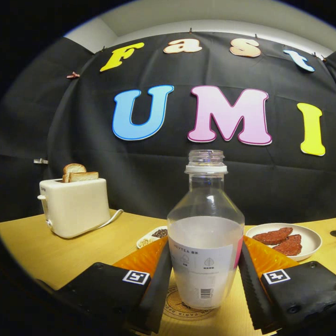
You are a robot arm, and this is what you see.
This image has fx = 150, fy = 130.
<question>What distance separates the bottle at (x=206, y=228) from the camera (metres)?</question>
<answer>about 0.092m</answer>
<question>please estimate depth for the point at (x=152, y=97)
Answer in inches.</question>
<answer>about 25.7in</answer>
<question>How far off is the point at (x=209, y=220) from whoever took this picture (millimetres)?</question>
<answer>about 94mm</answer>
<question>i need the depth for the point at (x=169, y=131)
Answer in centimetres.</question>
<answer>about 61.9cm</answer>
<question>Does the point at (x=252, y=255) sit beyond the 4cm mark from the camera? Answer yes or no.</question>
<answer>yes</answer>
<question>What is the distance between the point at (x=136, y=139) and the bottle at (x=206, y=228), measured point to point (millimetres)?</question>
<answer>about 630mm</answer>
